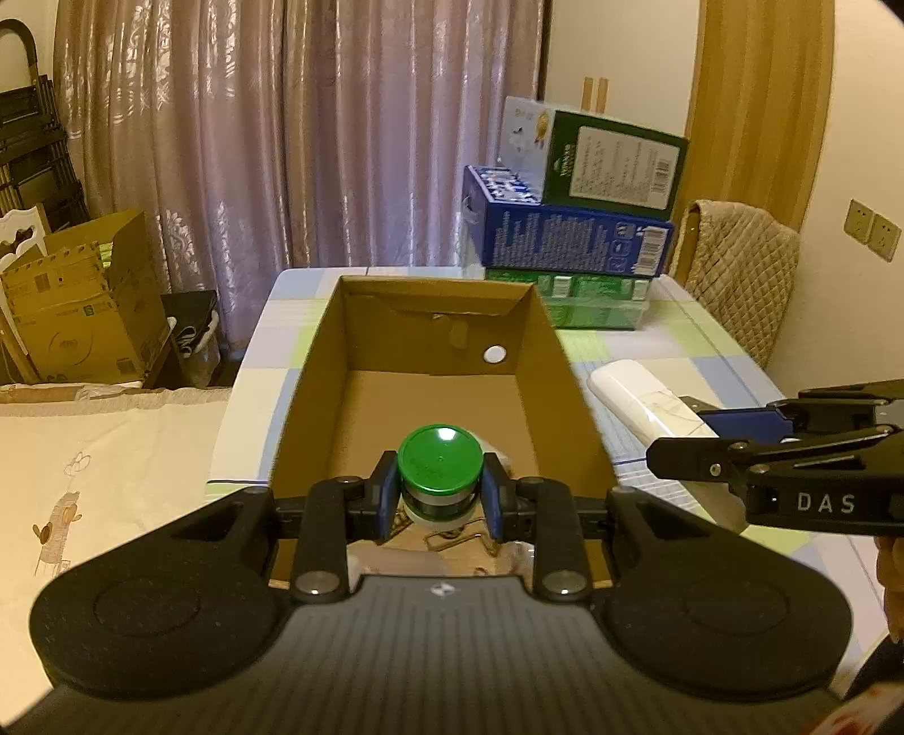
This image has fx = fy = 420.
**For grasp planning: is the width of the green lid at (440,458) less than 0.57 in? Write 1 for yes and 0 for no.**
0

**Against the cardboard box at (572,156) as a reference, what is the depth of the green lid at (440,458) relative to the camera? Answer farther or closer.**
closer

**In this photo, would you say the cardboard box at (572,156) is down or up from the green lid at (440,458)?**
up

